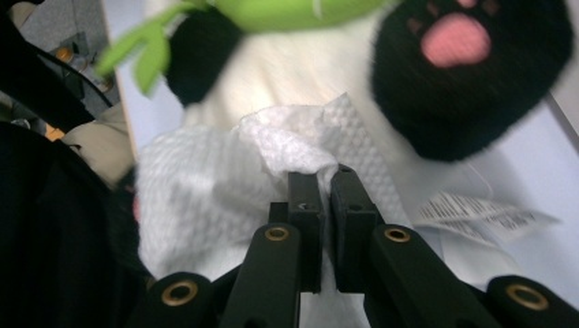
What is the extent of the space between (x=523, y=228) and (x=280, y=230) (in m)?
0.166

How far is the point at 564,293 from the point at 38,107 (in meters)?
0.633

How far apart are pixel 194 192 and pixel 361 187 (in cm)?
5.0

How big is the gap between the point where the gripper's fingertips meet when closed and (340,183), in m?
0.024

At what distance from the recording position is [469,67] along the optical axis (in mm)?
75

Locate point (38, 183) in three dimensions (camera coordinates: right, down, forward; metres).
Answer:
(-0.238, 0.019, 0.280)

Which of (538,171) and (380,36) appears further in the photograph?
(538,171)

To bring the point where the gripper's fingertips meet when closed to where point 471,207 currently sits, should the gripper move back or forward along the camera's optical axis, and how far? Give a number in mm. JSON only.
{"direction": "forward", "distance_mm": 63}

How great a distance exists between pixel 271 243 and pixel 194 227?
3.5cm

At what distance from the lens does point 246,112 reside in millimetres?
119

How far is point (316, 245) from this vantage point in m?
0.077

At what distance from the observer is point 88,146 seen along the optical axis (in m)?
0.344

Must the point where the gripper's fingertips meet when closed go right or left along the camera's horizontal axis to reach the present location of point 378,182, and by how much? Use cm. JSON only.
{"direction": "right", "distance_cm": 2.5}

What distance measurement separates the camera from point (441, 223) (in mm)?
175

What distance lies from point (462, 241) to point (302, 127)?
0.127m

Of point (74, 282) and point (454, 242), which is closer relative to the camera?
point (454, 242)

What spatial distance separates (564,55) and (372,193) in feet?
0.212

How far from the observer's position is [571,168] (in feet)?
0.565

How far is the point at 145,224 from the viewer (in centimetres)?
9.2

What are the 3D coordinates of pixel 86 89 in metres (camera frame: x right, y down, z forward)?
(-0.787, -0.289, 1.145)

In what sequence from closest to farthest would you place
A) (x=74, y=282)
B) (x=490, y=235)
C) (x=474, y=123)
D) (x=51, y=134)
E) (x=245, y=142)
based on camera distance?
(x=474, y=123) < (x=245, y=142) < (x=490, y=235) < (x=74, y=282) < (x=51, y=134)

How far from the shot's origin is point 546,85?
0.072m

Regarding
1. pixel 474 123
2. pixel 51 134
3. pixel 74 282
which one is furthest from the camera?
pixel 51 134

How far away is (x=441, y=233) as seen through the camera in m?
0.173

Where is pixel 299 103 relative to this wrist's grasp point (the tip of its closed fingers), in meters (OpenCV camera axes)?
(-0.005, -0.030, 0.003)

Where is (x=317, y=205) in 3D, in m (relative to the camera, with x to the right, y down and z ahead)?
(0.007, 0.011, 0.078)

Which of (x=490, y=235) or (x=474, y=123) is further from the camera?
(x=490, y=235)
